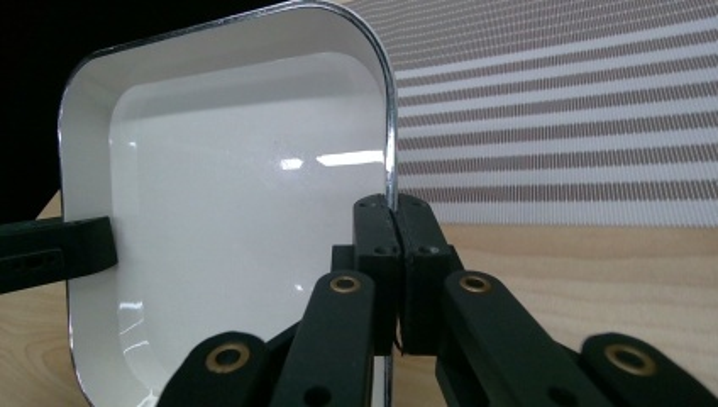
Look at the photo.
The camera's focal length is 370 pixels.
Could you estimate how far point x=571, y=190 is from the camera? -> 20.1 cm.
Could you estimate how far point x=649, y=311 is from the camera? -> 15.8 cm.
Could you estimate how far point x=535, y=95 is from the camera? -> 24.7 cm.
